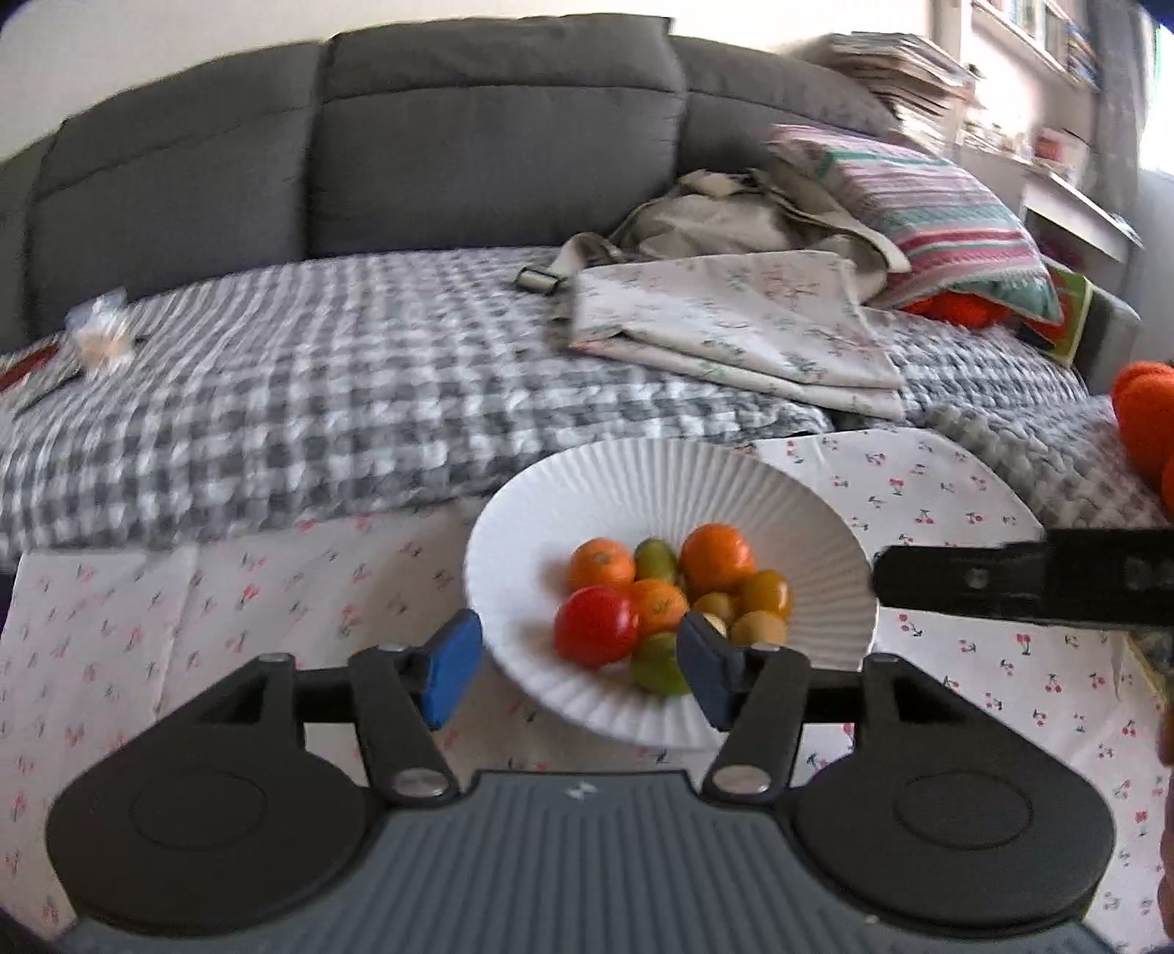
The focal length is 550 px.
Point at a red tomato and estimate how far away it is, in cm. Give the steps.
Position in the image: (596, 624)
Endpoints: (554, 626), (637, 626)
Apparent size = 637 - 554 = 83 px
Actual size ≈ 3.7 cm
Distance = focal length * actual size / apparent size = 550 * 3.7 / 83 = 24.5 cm
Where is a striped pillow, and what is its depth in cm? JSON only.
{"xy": [960, 240], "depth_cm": 49.3}
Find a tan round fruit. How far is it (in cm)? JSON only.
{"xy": [756, 627], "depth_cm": 23.6}
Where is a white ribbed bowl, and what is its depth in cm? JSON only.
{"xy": [625, 492], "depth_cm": 33.8}
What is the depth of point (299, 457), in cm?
33.0
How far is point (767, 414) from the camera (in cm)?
40.3
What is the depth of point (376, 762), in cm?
6.4
